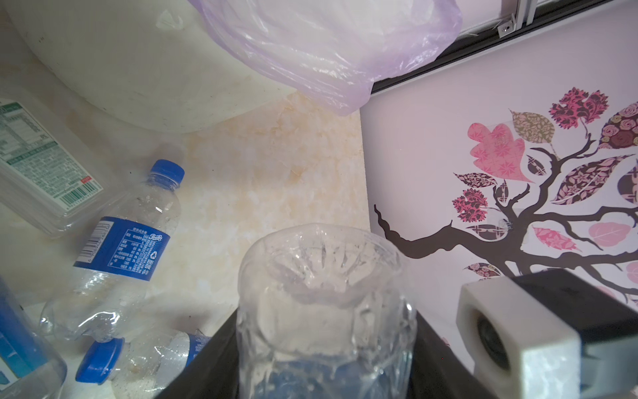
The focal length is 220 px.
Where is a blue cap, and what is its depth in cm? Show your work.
Location: (100, 358)
Endpoints: (87, 352), (113, 367)
Apparent size = √((113 - 87)² + (367 - 352)²) = 30 px
True size ≈ 2.4 cm
Depth = focal length × true size / apparent size = 220 × 2.4 / 30 = 17.6 cm
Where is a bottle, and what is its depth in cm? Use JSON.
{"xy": [154, 206], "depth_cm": 21.9}
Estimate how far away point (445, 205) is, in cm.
64.1
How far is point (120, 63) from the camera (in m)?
0.157
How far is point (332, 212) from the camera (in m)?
0.546
